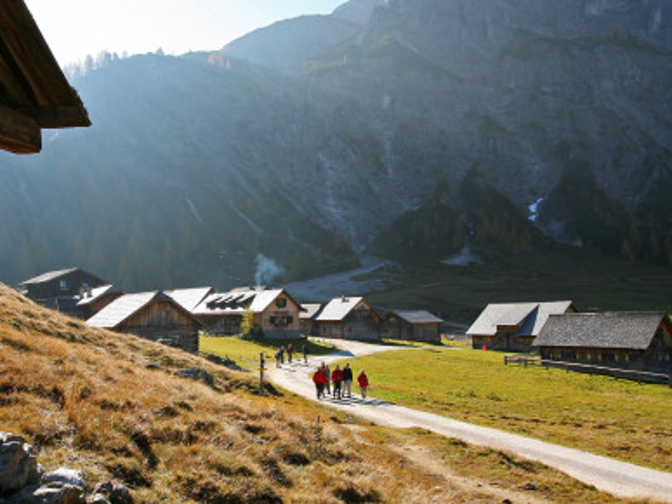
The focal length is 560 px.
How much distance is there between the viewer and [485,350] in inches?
3207

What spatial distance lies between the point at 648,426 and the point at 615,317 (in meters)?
34.3

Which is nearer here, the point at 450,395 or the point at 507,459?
the point at 507,459

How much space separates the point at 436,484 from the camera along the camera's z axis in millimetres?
14497

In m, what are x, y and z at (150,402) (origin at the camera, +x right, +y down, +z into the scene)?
(-4.42, 3.60, 12.68)

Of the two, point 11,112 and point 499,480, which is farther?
point 499,480

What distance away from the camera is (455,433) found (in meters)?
24.4

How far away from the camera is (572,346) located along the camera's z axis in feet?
211

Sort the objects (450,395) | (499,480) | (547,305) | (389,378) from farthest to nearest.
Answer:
1. (547,305)
2. (389,378)
3. (450,395)
4. (499,480)

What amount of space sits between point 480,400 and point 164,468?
30.2m

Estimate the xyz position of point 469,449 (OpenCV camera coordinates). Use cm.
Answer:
(419, 660, 2027)

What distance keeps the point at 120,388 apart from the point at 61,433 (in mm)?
4784

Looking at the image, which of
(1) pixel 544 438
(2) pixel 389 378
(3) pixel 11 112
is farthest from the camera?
(2) pixel 389 378

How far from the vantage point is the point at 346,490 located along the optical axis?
35.4 ft

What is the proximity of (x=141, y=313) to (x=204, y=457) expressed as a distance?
40.2 meters

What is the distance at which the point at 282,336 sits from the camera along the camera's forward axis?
77116 mm

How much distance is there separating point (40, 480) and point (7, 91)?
5244mm

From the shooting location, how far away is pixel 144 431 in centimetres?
1015

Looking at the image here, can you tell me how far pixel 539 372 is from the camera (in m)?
57.3

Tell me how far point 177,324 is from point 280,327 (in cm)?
2830

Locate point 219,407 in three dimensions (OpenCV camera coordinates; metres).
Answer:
(-3.12, 4.13, 14.52)

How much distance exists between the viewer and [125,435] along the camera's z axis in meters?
9.75

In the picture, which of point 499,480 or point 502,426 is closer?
point 499,480
